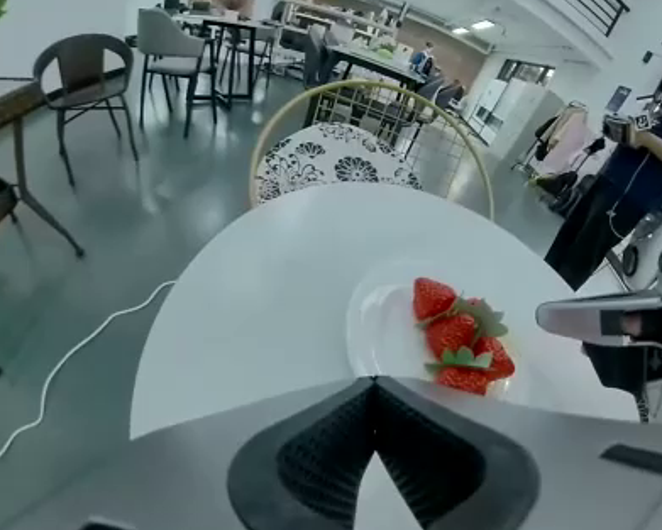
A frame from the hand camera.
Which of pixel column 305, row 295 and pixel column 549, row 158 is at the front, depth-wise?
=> pixel column 305, row 295
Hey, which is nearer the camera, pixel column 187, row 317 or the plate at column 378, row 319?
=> pixel column 187, row 317
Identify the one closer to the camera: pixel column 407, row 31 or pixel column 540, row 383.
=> pixel column 540, row 383
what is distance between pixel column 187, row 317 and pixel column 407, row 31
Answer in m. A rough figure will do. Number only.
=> 5.5
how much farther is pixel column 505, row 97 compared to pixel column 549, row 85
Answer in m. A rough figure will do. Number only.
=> 0.7
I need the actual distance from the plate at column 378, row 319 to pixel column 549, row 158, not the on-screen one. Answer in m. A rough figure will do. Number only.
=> 4.4
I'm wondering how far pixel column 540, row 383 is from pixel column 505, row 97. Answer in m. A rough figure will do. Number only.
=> 5.7
